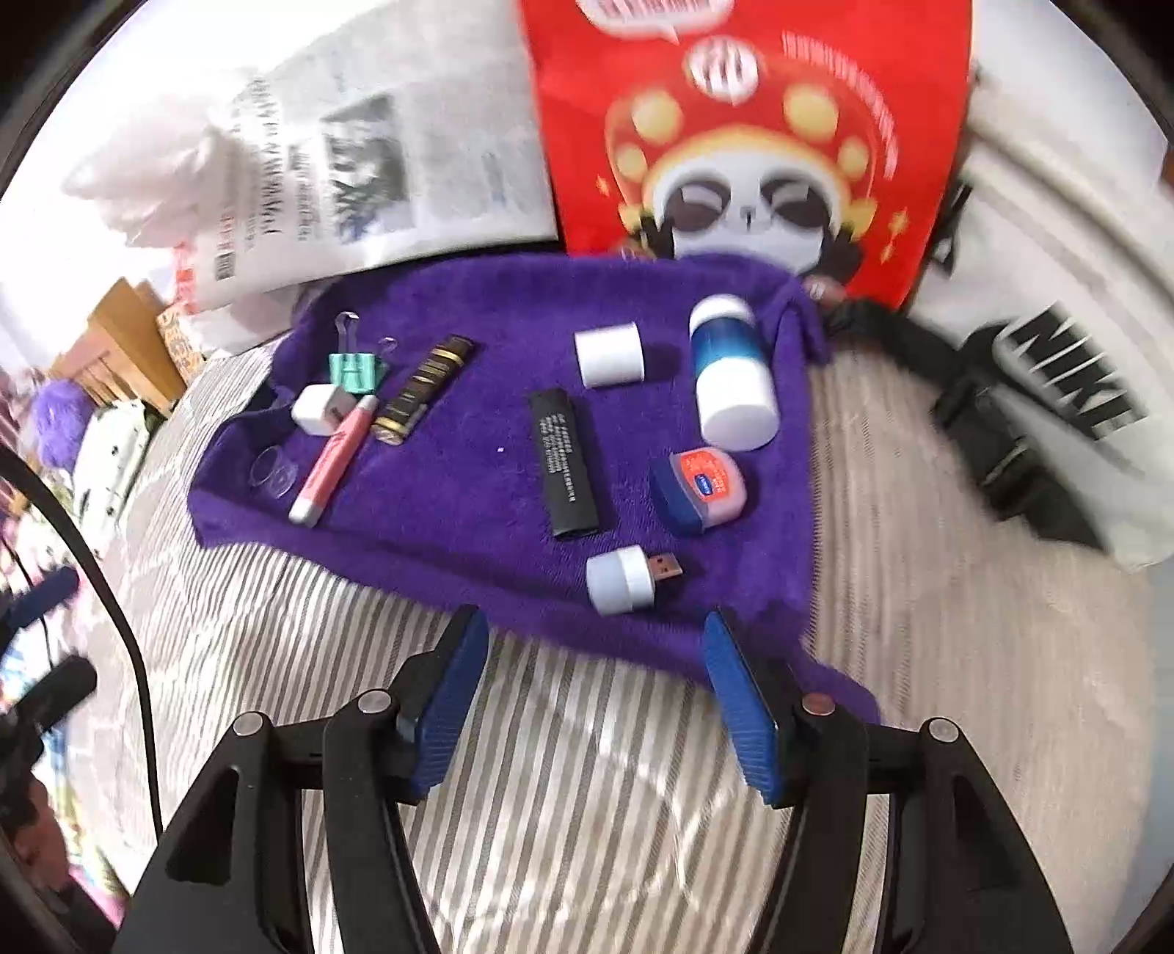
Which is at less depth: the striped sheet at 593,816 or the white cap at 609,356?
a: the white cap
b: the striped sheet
b: the striped sheet
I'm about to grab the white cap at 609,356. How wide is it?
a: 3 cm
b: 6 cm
a: 3 cm
